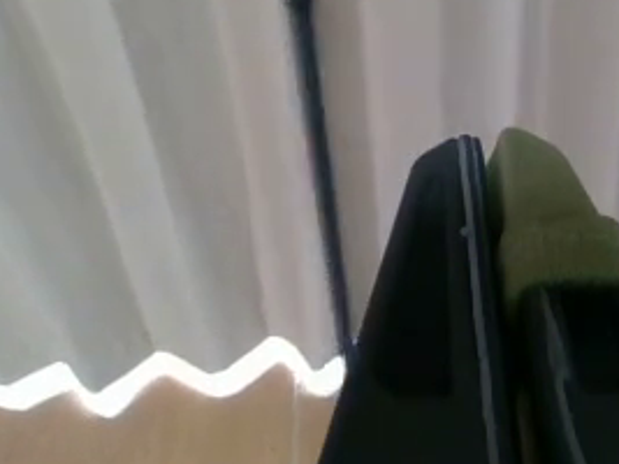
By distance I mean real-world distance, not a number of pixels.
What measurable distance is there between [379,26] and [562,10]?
228 millimetres

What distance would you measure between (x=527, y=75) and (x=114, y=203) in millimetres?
603

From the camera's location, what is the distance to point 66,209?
3.722ft

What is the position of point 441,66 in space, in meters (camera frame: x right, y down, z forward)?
(0.167, -0.211, 0.950)

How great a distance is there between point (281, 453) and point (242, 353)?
185 millimetres

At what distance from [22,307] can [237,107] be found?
493 mm

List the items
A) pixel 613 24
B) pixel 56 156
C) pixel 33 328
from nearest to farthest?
pixel 613 24 → pixel 56 156 → pixel 33 328

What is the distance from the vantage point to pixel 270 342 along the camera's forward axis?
1369 millimetres

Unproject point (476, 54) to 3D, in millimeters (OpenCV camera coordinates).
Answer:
(194, -207, 866)

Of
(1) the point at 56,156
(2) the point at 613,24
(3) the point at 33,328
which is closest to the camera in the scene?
(2) the point at 613,24

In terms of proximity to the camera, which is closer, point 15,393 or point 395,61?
point 395,61

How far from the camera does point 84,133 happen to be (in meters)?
1.061

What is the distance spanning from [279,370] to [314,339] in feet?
0.364

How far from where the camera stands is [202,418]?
4.372ft

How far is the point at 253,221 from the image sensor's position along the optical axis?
3.863 feet

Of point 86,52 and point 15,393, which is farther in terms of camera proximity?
point 15,393

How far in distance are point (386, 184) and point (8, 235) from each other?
527mm

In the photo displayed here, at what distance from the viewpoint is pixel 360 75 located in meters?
1.000

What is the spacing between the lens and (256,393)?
1.353 m

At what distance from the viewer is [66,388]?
4.637 feet

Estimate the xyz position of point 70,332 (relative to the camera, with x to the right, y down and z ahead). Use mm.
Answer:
(-365, 155, 1272)

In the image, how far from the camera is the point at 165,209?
1085mm

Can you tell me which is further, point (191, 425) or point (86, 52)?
point (191, 425)
